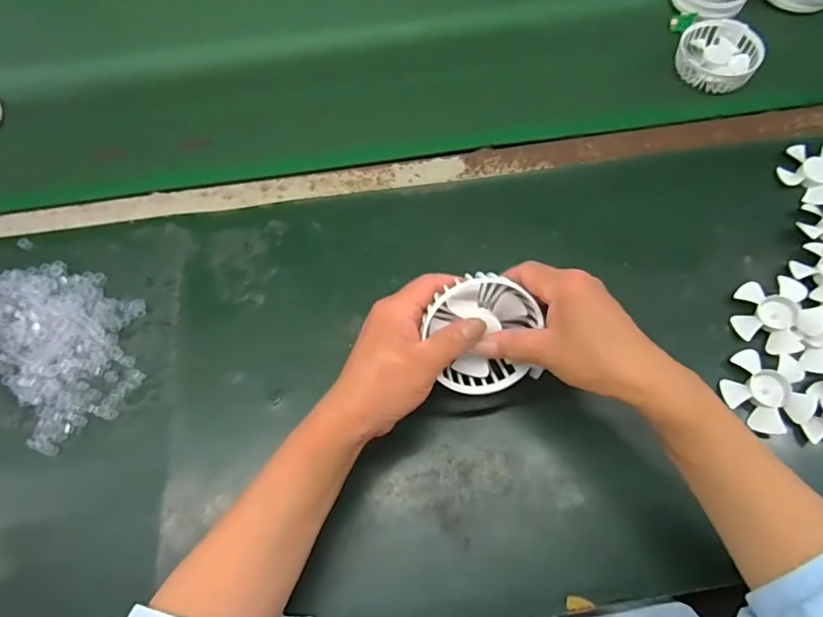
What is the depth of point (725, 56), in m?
0.579
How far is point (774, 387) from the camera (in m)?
0.425
